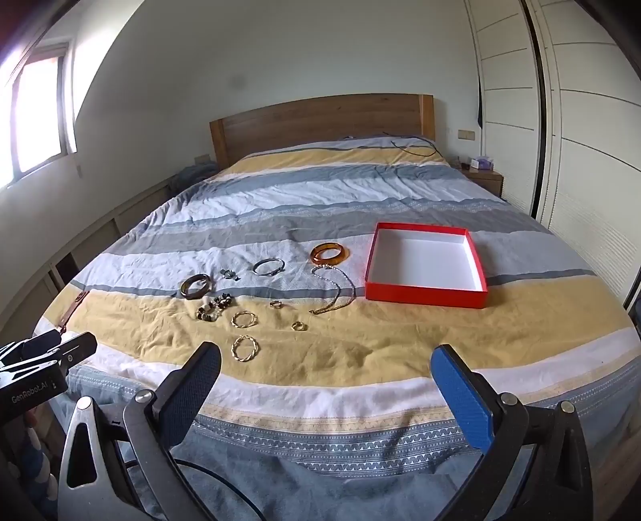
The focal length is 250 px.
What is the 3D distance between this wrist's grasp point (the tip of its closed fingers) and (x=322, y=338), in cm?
22.0

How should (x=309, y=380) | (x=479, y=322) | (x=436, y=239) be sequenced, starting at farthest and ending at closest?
(x=436, y=239)
(x=479, y=322)
(x=309, y=380)

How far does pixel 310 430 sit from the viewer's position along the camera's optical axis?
0.752ft

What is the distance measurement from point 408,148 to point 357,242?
1233mm

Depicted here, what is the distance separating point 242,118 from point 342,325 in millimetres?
2006

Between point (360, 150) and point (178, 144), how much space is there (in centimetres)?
169.2

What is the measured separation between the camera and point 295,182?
109.0 cm

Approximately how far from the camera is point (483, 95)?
1.344 metres

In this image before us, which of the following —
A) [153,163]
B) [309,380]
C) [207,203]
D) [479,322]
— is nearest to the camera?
[309,380]

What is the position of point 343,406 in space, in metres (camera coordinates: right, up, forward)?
(0.019, -0.148, 0.246)

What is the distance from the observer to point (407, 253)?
1.600 ft

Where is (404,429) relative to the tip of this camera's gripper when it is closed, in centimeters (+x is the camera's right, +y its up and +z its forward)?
(8.0, -12.6, 8.2)

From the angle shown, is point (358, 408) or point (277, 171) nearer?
point (358, 408)

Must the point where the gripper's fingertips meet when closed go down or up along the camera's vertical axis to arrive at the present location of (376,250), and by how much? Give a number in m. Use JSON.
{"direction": "up", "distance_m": 0.085}

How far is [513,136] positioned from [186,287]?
2036mm

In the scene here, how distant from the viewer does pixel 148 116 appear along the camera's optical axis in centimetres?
135.9

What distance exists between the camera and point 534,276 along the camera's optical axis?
365 millimetres

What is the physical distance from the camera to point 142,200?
58.53 inches

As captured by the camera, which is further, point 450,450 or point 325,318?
point 325,318

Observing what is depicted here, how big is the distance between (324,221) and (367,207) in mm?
157

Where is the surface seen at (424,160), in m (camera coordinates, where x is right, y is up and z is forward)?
(0.604, 0.693, 1.327)

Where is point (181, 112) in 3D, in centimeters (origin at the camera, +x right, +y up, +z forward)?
(-130.7, 145.4, 160.1)

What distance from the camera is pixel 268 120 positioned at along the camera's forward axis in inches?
65.77

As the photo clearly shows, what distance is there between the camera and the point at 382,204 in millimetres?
736

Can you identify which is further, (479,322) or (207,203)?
(207,203)

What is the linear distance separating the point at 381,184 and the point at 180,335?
872mm

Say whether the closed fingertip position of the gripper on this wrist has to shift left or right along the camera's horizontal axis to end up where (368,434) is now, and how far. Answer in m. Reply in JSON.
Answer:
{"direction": "right", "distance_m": 0.043}
